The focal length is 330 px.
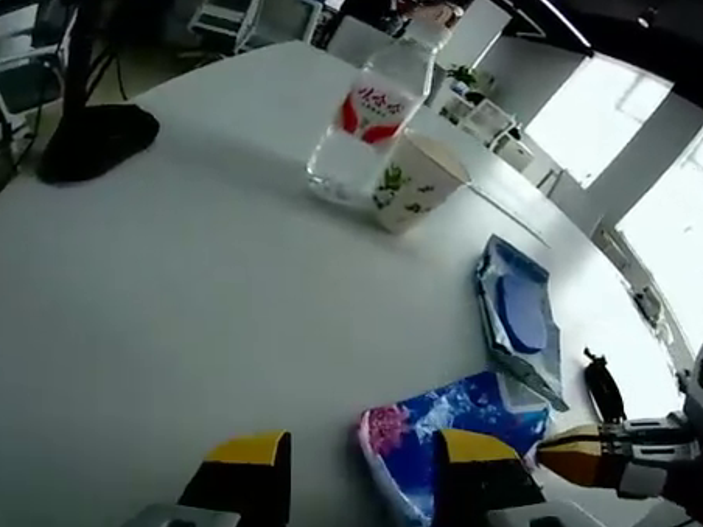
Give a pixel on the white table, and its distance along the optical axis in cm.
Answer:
(134,308), 13.4 cm

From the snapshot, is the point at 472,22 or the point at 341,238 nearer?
the point at 341,238

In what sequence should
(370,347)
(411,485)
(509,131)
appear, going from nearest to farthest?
(411,485) < (370,347) < (509,131)

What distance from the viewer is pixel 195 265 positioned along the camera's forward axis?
0.169 meters

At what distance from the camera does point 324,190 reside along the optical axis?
27.6 centimetres

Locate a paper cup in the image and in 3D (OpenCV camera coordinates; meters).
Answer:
(417, 181), at (0.052, -0.067, 0.255)

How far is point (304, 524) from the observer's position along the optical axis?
10.5 centimetres

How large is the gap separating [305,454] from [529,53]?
251.67 inches

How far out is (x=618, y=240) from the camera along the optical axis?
85.69 inches

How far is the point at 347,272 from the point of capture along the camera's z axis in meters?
0.229

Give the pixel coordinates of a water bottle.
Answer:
[361, 126]

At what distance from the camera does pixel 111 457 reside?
85 millimetres

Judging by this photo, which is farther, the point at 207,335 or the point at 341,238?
the point at 341,238

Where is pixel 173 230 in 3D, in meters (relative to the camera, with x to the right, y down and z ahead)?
(-0.107, -0.021, 0.176)

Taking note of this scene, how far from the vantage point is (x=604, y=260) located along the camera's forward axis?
1.198 m

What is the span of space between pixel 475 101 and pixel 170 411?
372.7 centimetres

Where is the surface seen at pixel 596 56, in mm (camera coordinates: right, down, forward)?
(3317, -2988, 2905)

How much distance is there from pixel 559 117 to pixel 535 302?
4.420 m

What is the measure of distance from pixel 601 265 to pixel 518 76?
4.933m

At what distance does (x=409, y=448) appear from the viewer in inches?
5.36
